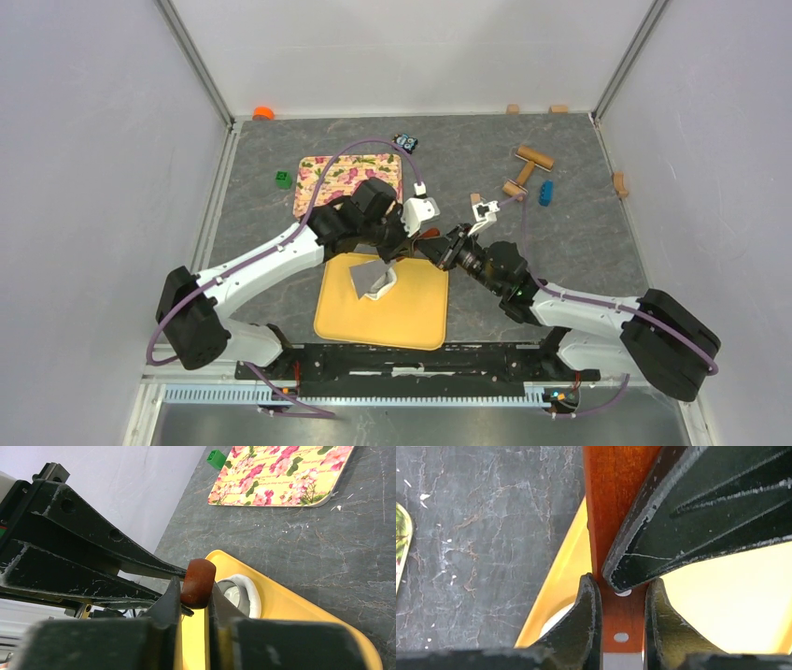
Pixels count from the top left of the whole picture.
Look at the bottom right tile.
the yellow board at pixel (x=764, y=604) range from camera:
29 cm
the knife at pixel (x=623, y=455) camera distance:
11 cm
Distance (the yellow board at pixel (x=764, y=604), the knife at pixel (x=623, y=455)):
25 cm
the spot at (x=590, y=651) distance from lens:
8 cm
lens-to-spot at (x=647, y=466) distance:
11 cm
distance camera to the spot at (x=727, y=606):
30 cm
depth of the spot at (x=716, y=630):
30 cm
the spot at (x=440, y=648) camera range:
32 cm
